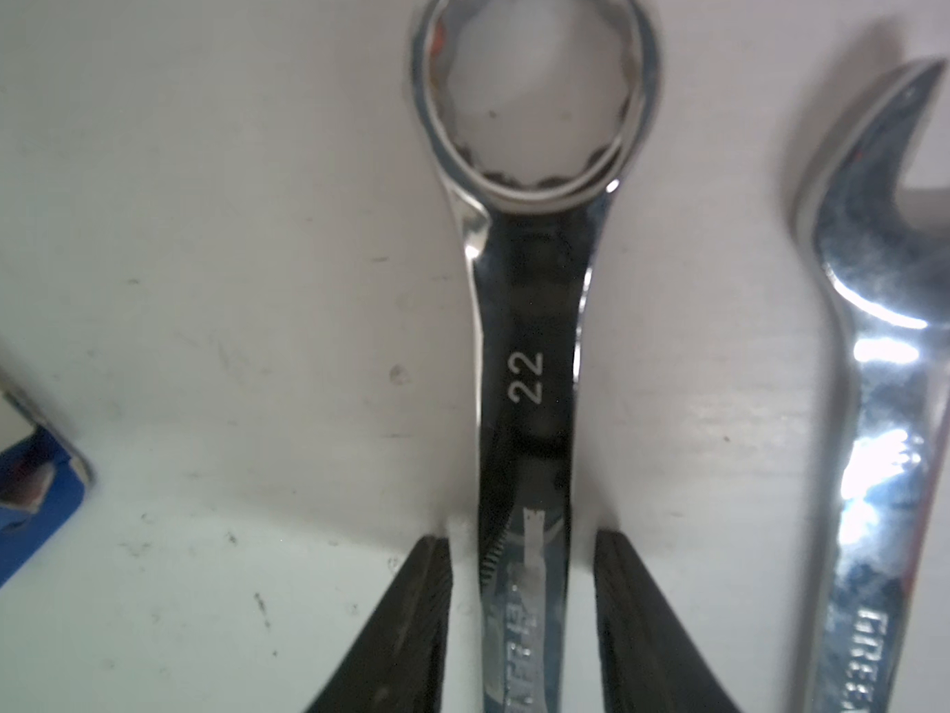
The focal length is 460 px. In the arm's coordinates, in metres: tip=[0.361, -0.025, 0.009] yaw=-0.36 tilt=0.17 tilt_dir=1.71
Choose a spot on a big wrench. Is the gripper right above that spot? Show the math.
Big wrench: pixel (925, 295)
Going straight down, the gripper lands at: (526, 556)
Offset right in the image ~ 0.060 m
Offset up in the image ~ 0.056 m
Image right, in the arm's axes = (cos(yaw), sin(yaw)) = (cos(-0.36), sin(-0.36)) = (0.936, -0.352)
Image up, in the arm's axes = (-sin(yaw), cos(yaw)) = (0.352, 0.936)
Move = offset right * image right + offset up * image up = 0.060 * (0.936, -0.352) + 0.056 * (0.352, 0.936) = (0.076, 0.031) m
Goal = tip + move = (0.361, -0.025) + (0.076, 0.031) = (0.437, 0.006) m
Distance to move = sqrt(0.076**2 + 0.031**2) = 0.082 m
Lined up (within 0.02 m)? 0.082 >= 0.02, so no
